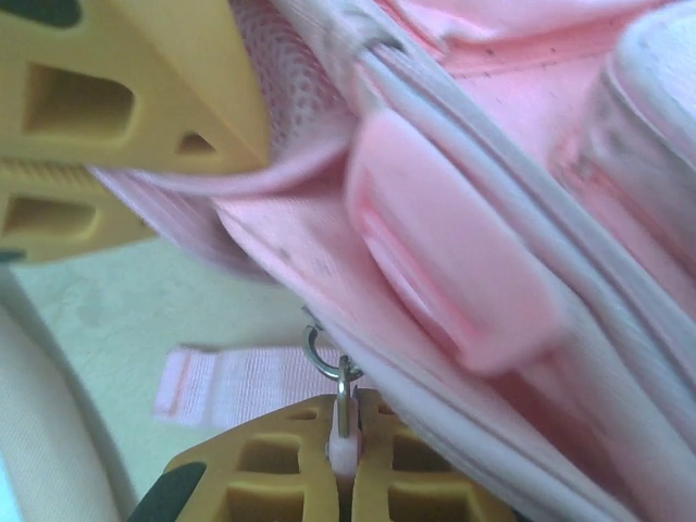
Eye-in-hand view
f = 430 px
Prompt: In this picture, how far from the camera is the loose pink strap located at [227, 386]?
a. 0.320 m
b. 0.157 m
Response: b.

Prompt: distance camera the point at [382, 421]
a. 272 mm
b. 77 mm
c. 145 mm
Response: b.

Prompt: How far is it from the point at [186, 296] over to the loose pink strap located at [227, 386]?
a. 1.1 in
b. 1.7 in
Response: b.

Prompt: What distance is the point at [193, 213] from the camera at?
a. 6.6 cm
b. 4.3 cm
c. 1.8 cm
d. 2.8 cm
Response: a.

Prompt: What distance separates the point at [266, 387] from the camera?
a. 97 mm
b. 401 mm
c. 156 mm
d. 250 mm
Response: c.

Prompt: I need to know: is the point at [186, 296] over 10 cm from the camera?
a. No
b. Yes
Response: b.

